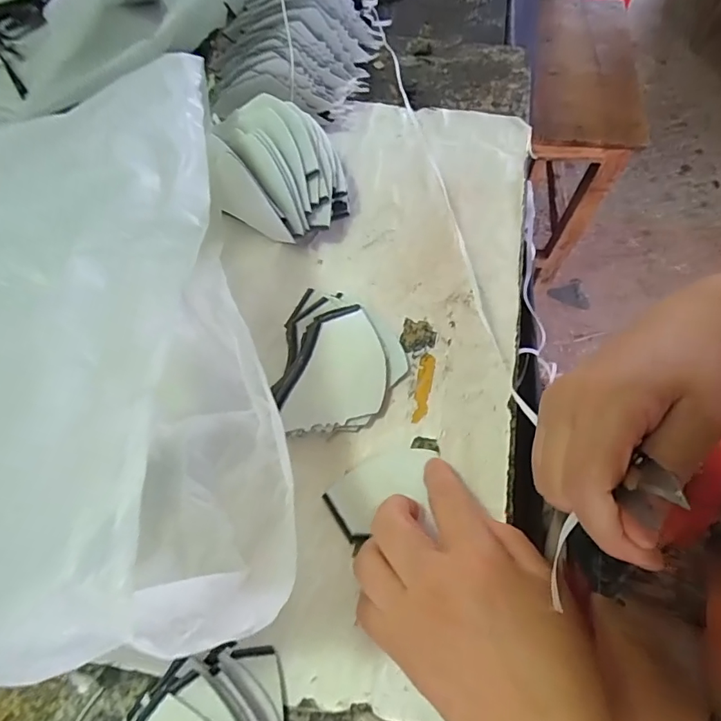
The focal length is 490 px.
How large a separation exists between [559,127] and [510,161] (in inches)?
16.40

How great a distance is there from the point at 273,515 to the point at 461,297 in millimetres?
216

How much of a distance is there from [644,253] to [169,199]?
132.7cm

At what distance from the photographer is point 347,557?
28.7 centimetres

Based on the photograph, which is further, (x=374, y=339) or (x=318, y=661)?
(x=374, y=339)

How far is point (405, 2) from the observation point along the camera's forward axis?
49.3 centimetres

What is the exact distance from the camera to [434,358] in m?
0.338

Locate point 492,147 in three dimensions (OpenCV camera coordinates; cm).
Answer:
(11.1, -17.8, 41.0)

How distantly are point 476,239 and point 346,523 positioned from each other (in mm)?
228

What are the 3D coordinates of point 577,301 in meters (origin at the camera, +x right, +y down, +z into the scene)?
(0.538, -0.146, 1.211)

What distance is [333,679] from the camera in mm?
268

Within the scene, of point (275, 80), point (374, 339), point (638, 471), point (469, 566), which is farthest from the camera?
point (275, 80)

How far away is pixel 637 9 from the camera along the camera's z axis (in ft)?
5.383

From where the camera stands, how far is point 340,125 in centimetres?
41.9

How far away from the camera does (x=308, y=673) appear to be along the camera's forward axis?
10.57 inches

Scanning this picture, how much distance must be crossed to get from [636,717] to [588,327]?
0.982 m

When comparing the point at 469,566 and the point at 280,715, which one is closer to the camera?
the point at 469,566

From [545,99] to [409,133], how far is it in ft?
1.526

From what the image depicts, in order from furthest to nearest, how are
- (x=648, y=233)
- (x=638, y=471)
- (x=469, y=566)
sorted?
(x=648, y=233) > (x=469, y=566) > (x=638, y=471)

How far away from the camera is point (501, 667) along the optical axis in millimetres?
201

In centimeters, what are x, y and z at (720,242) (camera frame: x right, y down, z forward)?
(93.9, -30.8, 127.6)

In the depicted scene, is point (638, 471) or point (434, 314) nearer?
point (638, 471)

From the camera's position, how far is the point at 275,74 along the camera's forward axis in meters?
0.362
